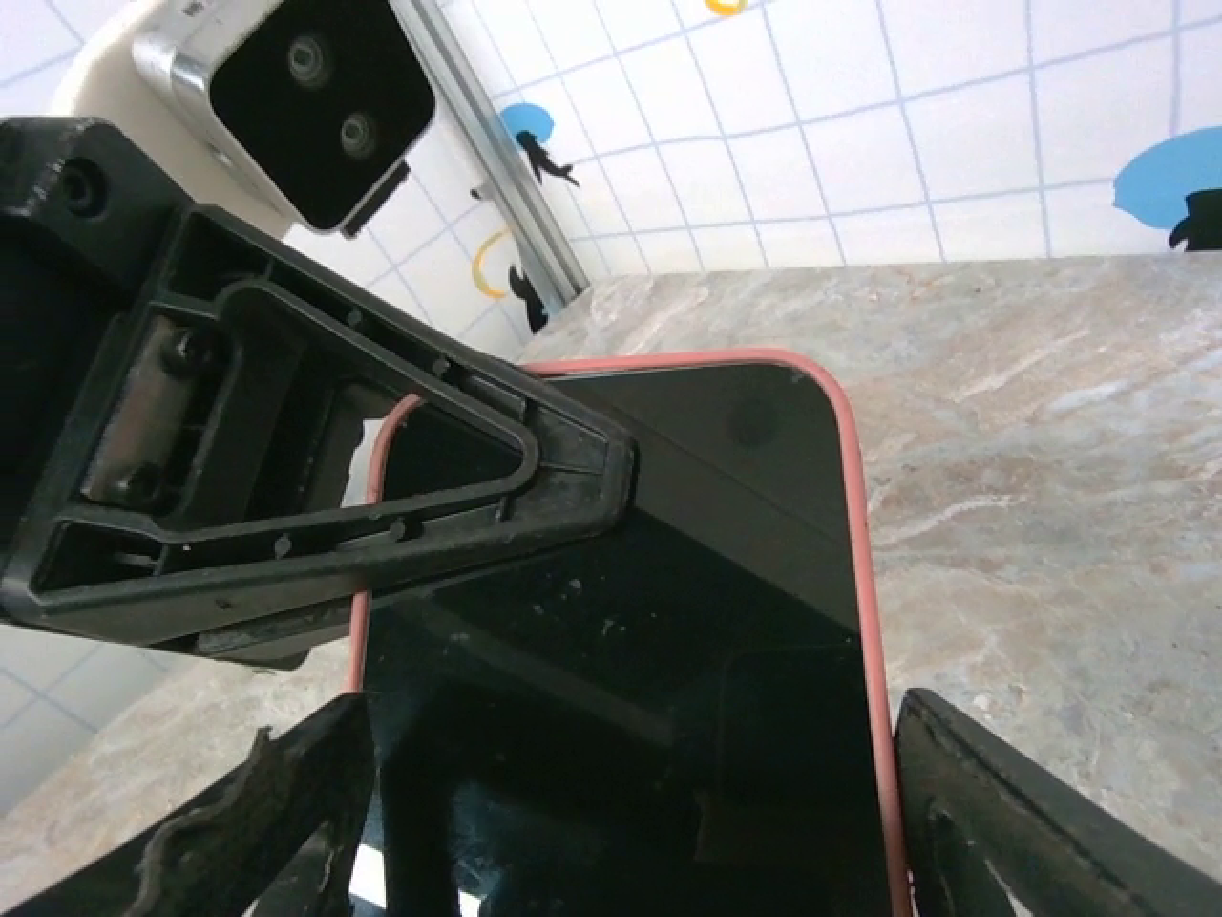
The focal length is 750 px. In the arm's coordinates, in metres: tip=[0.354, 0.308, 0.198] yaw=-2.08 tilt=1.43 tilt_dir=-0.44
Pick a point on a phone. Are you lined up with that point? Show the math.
Phone: pixel (652, 631)
Where the gripper would land, going straight down: (634, 732)
Offset right in the picture ≈ 0.007 m
Offset up in the picture ≈ 0.005 m
Picture right, in the arm's axes = (cos(yaw), sin(yaw)) = (cos(-2.08), sin(-2.08)) = (-0.487, -0.873)
Picture up, in the arm's axes = (-sin(yaw), cos(yaw)) = (0.873, -0.487)
Move = offset right × picture right + offset up × picture up = 0.007 × (-0.487, -0.873) + 0.005 × (0.873, -0.487) = (0.001, -0.009) m
Goal = tip + move = (0.354, 0.308) + (0.001, -0.009) = (0.355, 0.299) m
Distance to move = √(0.001² + (-0.009)²) = 0.009 m
Lined up (within 0.02 m)? 0.009 < 0.02, so yes
